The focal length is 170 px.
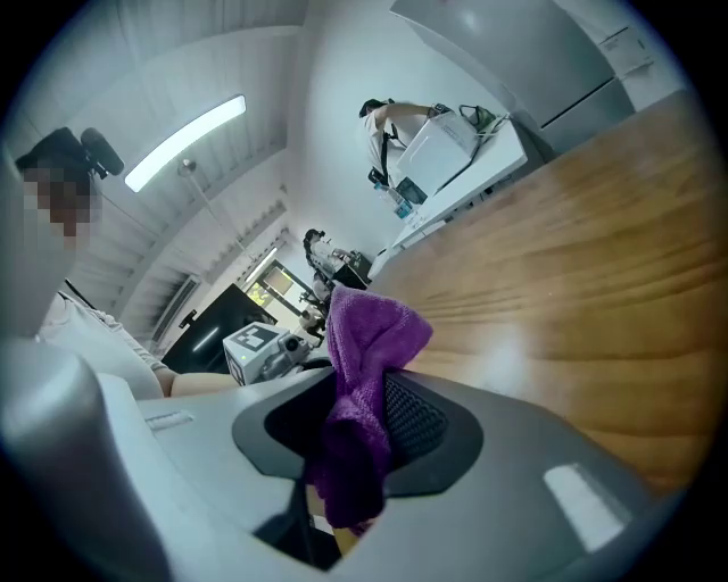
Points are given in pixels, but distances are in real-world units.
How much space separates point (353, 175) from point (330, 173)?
386 mm

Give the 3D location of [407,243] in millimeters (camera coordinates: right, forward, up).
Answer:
(188, 701, 182)

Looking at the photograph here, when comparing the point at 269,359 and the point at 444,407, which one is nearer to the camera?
the point at 444,407

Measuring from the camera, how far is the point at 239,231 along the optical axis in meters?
2.79

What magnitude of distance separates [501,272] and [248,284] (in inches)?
191.44

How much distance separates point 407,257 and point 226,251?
371.1 cm

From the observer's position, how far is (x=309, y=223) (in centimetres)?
334.4

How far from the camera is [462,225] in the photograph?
0.36 metres

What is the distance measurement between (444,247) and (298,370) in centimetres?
37.4

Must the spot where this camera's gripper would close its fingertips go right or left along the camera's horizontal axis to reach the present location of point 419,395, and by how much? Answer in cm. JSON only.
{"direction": "right", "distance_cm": 3.2}

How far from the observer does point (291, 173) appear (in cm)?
243.1

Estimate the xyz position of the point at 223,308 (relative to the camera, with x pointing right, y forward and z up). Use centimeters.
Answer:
(-147.7, 151.6, -23.1)

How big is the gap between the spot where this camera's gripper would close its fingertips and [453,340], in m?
0.13

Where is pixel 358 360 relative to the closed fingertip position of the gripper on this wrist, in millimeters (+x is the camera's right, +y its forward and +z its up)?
(4, -7, 8)

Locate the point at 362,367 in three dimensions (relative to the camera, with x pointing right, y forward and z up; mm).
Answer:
(-1, 98, -49)

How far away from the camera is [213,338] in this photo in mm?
1380

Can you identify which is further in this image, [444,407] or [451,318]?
[451,318]

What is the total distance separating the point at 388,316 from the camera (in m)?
0.11

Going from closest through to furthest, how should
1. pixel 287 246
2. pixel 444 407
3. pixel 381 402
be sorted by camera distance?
pixel 444 407, pixel 381 402, pixel 287 246

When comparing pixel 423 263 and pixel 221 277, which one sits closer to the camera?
pixel 423 263

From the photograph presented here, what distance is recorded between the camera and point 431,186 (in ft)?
2.57

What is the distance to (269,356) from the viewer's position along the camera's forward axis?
19.2 cm

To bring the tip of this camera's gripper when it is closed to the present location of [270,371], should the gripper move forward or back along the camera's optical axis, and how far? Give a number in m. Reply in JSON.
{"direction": "forward", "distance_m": 0.070}

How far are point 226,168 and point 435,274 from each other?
2.72 m

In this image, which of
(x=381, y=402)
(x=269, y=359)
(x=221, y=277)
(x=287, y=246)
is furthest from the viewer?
(x=287, y=246)

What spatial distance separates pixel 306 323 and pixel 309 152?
2706mm

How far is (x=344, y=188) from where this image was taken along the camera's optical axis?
2.13 metres
